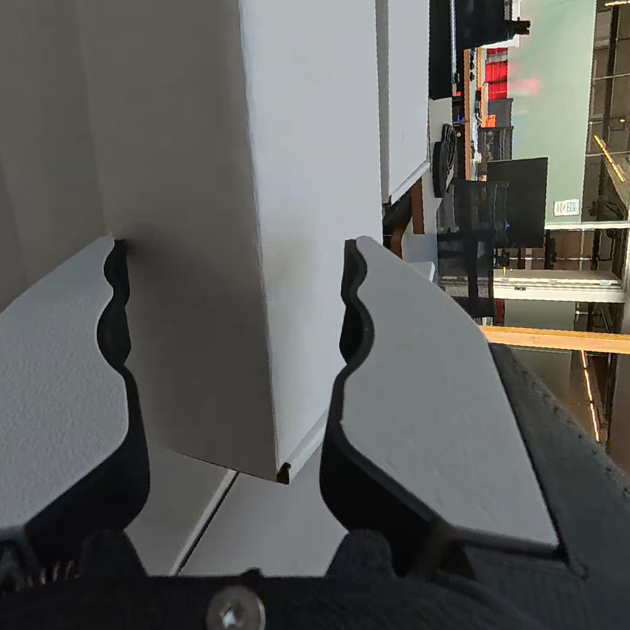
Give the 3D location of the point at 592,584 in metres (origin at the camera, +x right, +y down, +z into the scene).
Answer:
(0.030, 0.029, 0.065)

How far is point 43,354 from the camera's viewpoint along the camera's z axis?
8.2 centimetres

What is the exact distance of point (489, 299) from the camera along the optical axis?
2.447 meters

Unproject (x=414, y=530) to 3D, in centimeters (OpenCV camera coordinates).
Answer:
(1.2, 2.7, 7.1)

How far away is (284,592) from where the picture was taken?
0.181ft

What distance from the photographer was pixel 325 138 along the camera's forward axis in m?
0.149

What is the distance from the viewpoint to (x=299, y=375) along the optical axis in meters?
0.147

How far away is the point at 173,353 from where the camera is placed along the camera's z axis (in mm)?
143

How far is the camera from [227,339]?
0.134 m

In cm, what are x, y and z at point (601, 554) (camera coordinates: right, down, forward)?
(3.2, 2.7, 6.8)

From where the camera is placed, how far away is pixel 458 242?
2.329 m

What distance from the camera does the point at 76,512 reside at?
6.5cm
